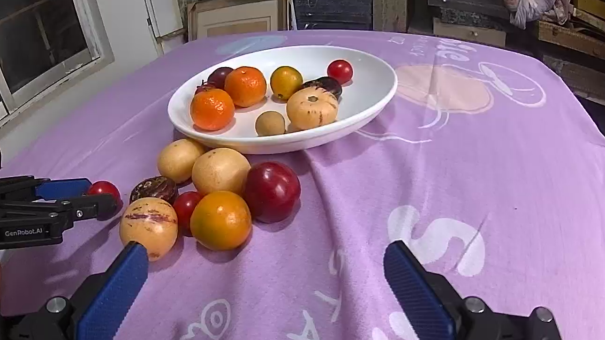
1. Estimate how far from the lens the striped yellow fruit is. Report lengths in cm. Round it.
17
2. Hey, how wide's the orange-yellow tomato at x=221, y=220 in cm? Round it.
4
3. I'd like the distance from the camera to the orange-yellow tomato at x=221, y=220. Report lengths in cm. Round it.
17
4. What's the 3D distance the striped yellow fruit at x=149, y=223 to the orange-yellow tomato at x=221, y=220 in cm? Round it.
5
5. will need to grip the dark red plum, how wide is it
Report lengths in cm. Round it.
4
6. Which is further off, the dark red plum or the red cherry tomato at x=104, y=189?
red cherry tomato
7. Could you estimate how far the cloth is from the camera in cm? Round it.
19
